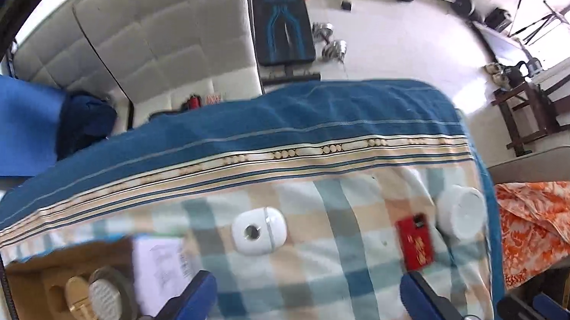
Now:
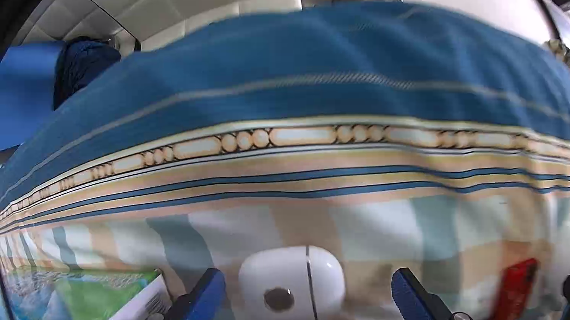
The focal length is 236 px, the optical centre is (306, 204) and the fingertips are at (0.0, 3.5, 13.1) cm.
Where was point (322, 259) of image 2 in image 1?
[273, 213]
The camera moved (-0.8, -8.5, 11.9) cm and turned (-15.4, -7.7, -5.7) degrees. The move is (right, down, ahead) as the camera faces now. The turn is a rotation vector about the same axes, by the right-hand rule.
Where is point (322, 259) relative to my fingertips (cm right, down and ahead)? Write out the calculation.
In image 1: (273, 213)
Lens distortion: small
Without the rotation = (273, 213) rotated by (15.4, 7.7, 5.7) degrees = (307, 147)
Shift in y = 147 - 259 = -112 px
Pixels from centre = 147 - 204 = -57 px
Depth = (focal length × move down - pixels from centre × move ahead) / shift = (236 × (-8.5) - (-57) × 11.9) / (-112) = (-2006 - (-678.3)) / (-112) = -1327.7 / (-112) = 11.9 cm
Right of the camera = (x - centre x) × depth / focal length = (322 - 306) × 11.9 / 236 = 0.8 cm
Down from the camera = (y - centre y) × depth / focal length = (259 - 204) × 11.9 / 236 = 2.8 cm
From the fingertips = (right, down, depth) - fingertips = (0.8, 2.8, 11.9) - (0.0, 3.5, 13.1) = (0.8, -0.7, -1.2) cm
Is that point where the fingertips would close? yes
